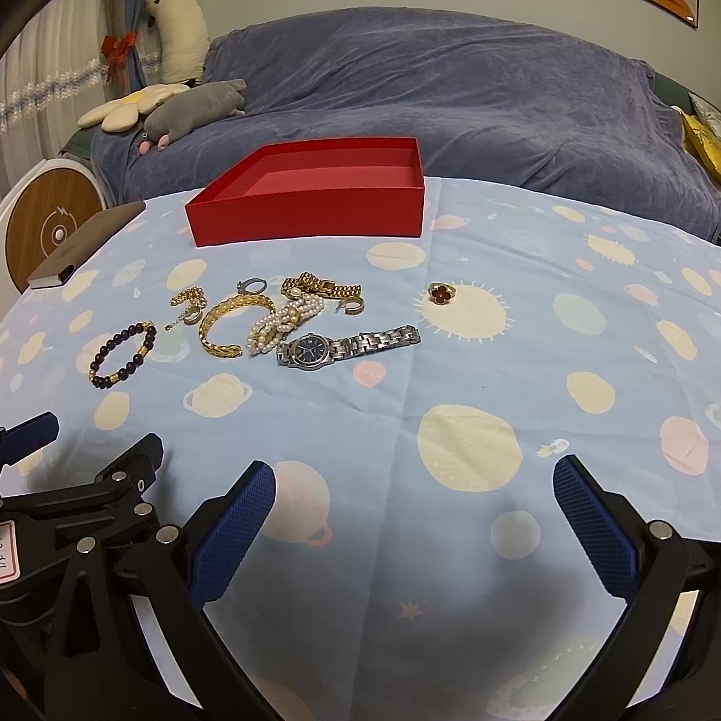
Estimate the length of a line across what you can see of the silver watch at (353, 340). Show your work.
True size ~ 8.8 cm
Edges: (277, 360), (411, 326)
Size in pixels = sqrt((411 - 277)**2 + (360 - 326)**2) = 138 px
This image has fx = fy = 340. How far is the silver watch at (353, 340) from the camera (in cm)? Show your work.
Depth = focal length * true size / size in pixels = 340 * 8.8 / 138 = 21.7 cm
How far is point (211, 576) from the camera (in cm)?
6.0
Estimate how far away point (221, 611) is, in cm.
10.1
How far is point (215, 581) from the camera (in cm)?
6.1
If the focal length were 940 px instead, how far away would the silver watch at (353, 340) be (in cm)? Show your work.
Depth = focal length * true size / size in pixels = 940 * 8.8 / 138 = 59.9 cm
